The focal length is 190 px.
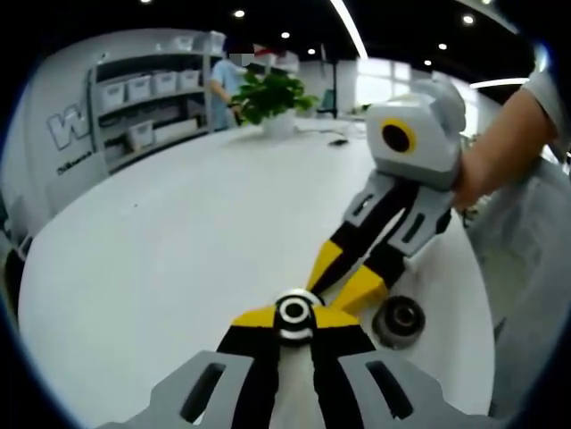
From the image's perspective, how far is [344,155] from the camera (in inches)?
19.74

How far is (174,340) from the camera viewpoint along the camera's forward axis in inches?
4.28

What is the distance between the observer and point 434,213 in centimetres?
10.1

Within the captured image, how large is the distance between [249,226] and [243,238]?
0.022m

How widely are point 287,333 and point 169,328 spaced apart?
10.2 centimetres

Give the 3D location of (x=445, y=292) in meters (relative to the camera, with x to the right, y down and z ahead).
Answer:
(0.157, 0.074, 0.134)

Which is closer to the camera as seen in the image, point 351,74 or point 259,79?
point 259,79

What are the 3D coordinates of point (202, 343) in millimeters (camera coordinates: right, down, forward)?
(-68, 94, 112)

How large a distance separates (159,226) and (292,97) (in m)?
0.667

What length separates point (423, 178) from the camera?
4.24 inches

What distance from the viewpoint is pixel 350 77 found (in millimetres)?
3735

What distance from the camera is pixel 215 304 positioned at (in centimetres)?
14.3

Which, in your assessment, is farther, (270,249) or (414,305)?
(270,249)

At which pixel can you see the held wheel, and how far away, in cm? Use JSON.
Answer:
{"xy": [294, 315], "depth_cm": 12.1}

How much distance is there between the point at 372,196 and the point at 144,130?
92.44 inches

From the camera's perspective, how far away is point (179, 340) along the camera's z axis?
0.110m

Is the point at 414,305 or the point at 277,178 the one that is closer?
the point at 414,305

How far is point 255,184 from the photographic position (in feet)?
1.125
